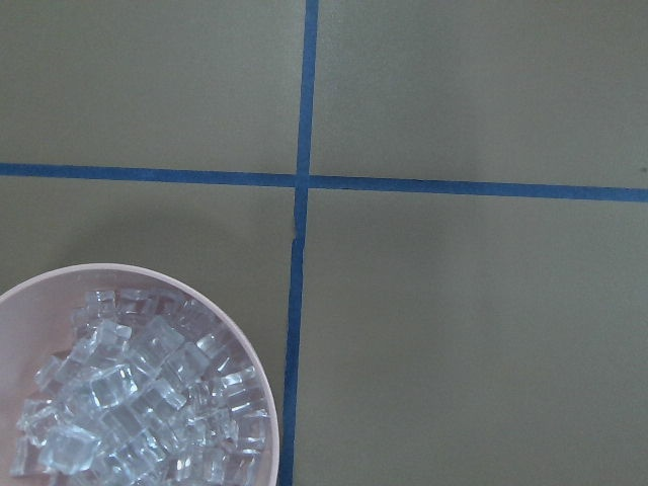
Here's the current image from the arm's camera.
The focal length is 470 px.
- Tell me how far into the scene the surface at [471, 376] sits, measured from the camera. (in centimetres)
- 35.0 centimetres
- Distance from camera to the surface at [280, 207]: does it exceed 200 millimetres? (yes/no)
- yes
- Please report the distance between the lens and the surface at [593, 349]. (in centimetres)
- 35.0 centimetres
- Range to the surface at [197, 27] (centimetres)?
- 37.4 centimetres
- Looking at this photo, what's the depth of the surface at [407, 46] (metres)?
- 0.369 metres
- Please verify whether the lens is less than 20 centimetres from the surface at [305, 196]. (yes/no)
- no
